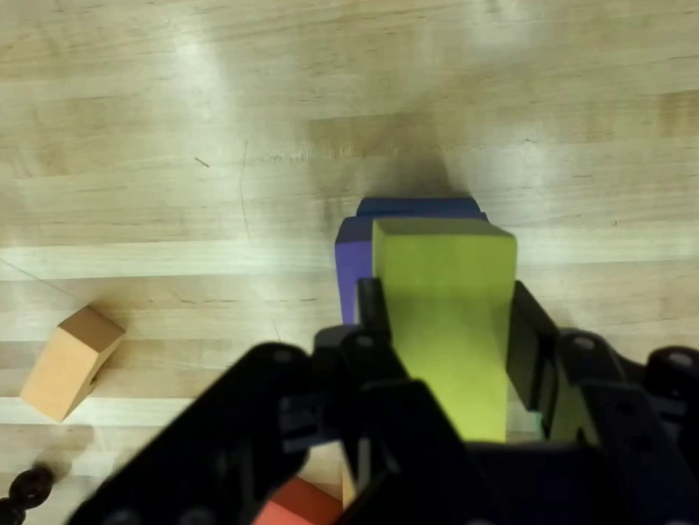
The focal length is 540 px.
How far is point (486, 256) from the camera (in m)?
0.153
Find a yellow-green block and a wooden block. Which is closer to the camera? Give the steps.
Yellow-green block: pixel (444, 258), depth ~ 15.3 cm
Wooden block: pixel (85, 340), depth ~ 39.4 cm
Compare the depths: 15.3 < 39.4
Closer to the camera: yellow-green block
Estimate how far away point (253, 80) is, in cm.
35.0
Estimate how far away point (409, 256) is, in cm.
15.4
